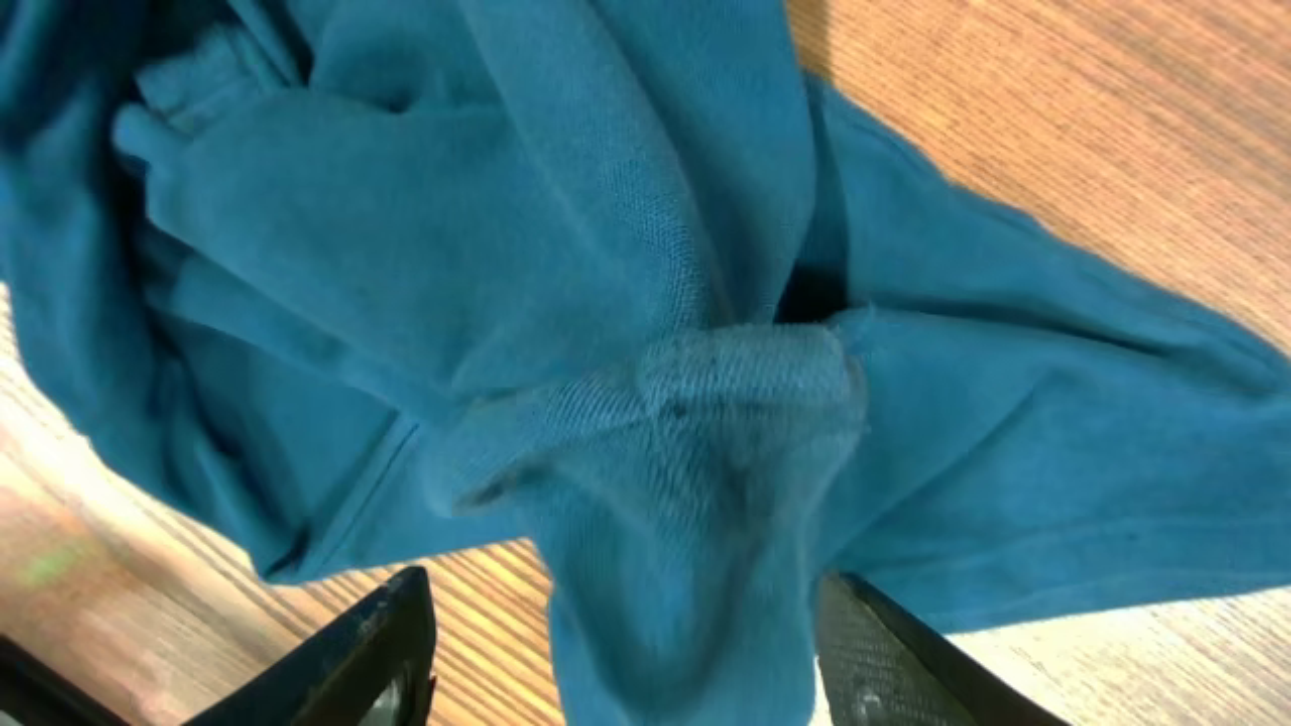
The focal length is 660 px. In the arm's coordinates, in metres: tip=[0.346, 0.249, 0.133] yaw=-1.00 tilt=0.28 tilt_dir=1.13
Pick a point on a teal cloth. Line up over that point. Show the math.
Teal cloth: pixel (481, 271)
Where the gripper would land: (700, 384)
Gap right in the picture: about -0.061 m
Gap up in the picture: about 0.042 m
Picture right, in the arm's axes = (cos(yaw), sin(yaw)) = (cos(-1.00), sin(-1.00)) = (0.540, -0.841)
Picture up, in the arm's axes = (-sin(yaw), cos(yaw)) = (0.841, 0.540)
Move = gap right * picture right + gap up * picture up = -0.061 * (0.540, -0.841) + 0.042 * (0.841, 0.540) = (0.002, 0.074) m
Goal = tip + move = (0.346, 0.249) + (0.002, 0.074) = (0.348, 0.323) m
Length of the move = sqrt(0.002^2 + 0.074^2) = 0.074 m
Already lined up (within 0.02 m)? 0.074 >= 0.02, so no
